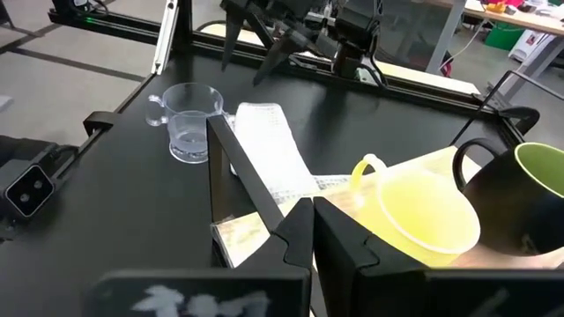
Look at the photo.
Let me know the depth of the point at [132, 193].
Around 34.2 centimetres.
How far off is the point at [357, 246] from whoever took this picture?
Around 6.6 centimetres.
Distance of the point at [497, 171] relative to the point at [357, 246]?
About 30.0 centimetres.
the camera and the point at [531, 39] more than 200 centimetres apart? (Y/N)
Y.
